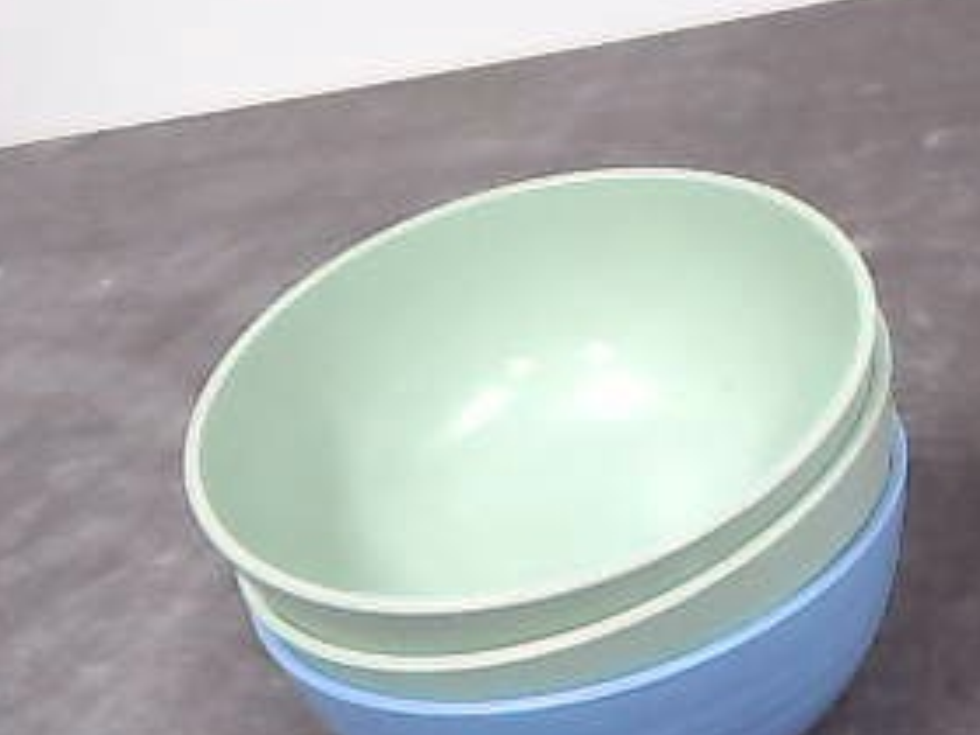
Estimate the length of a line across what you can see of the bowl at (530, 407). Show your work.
Real span: about 12.7 cm
Edges: (207, 537), (867, 273)
Apparent span = sqrt((867 - 207)^2 + (537 - 273)^2) = 711 px
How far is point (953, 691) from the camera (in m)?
0.33
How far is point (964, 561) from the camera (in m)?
0.36
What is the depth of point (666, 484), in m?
0.38
